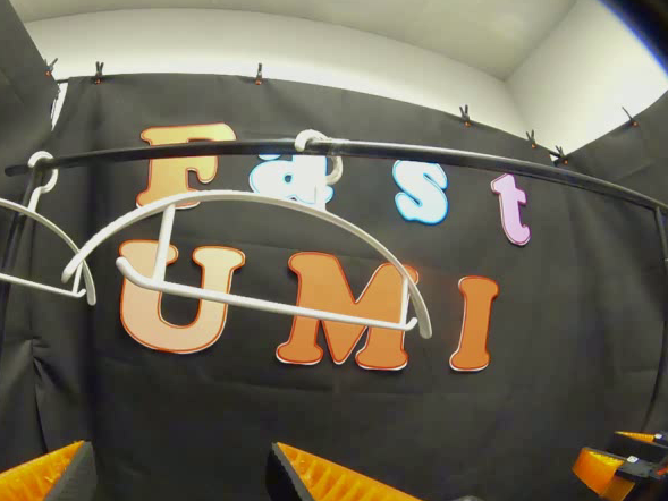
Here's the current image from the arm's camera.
1. What's the distance to the rail @ [484, 160] from the camera position in inches? A rough figure will do.
approx. 14in
2. What's the distance to pixel [153, 104] from the camera position in inches? A rough figure will do.
approx. 36in
3. What's the distance to pixel [196, 311] from the camera position in inches? A rough figure will do.
approx. 32in
4. What's the distance to pixel [299, 88] from the camera position in inches? A rough figure will do.
approx. 42in
5. What's the distance to pixel [275, 176] from the camera position in inches? A rough figure will do.
approx. 37in
6. What's the distance to pixel [371, 286] from the camera position in inches? A rough figure will do.
approx. 36in
7. Please identify which of pixel [136, 96] and pixel [72, 22] is nearest the camera.
pixel [136, 96]
8. Estimate the true distance between pixel [196, 311] and the rail @ [484, 160]. Answer in inches. A rough figure will do.
approx. 29in
